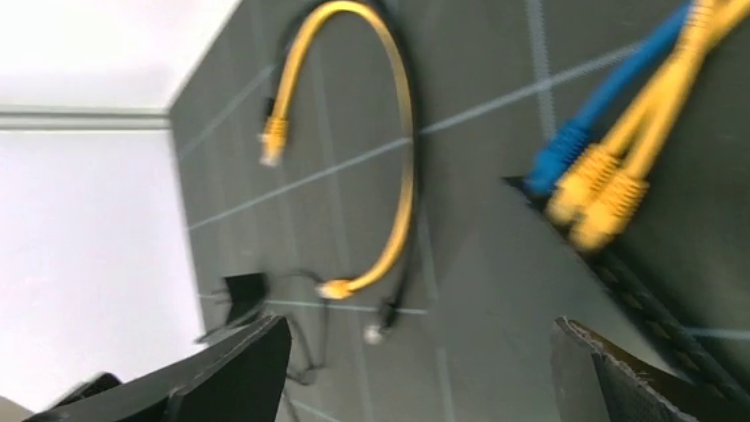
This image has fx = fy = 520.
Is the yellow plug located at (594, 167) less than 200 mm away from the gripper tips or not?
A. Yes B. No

A

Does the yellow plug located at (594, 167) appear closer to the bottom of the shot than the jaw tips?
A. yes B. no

B

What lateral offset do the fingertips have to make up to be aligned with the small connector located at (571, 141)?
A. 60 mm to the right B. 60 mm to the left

A

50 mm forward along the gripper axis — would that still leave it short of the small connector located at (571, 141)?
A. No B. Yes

B

